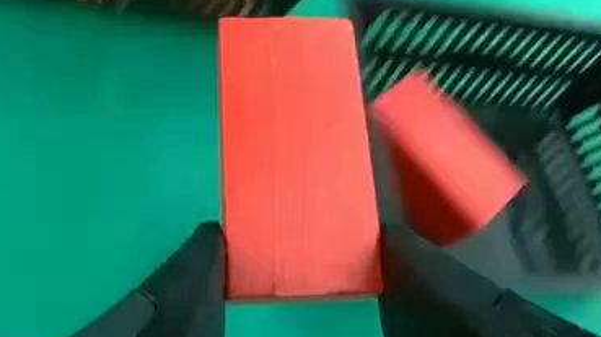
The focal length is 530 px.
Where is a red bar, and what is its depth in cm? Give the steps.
Position in the image: (287, 155)
Edges: (290, 18), (304, 298)
Size in pixels = sqrt((304 - 290)^2 + (298 - 18)^2) = 280 px
Physical size: about 5.7 cm
Distance from the camera = focal length * physical size / size in pixels = 530 * 5.7 / 280 = 10.8 cm
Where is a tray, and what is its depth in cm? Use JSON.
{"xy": [570, 137], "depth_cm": 24.1}
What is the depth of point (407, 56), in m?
0.204
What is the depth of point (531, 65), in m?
0.219
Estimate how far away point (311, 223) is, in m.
0.097
